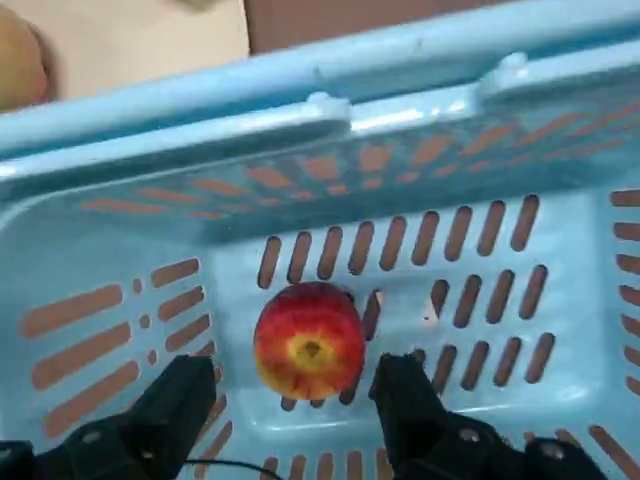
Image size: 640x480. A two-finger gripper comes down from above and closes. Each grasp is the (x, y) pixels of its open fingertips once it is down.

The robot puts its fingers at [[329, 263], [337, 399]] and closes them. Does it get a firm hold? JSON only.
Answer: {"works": true}

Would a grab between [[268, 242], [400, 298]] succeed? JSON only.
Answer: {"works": false, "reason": "misses"}

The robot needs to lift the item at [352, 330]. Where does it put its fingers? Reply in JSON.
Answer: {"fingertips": [[247, 309], [379, 358]]}

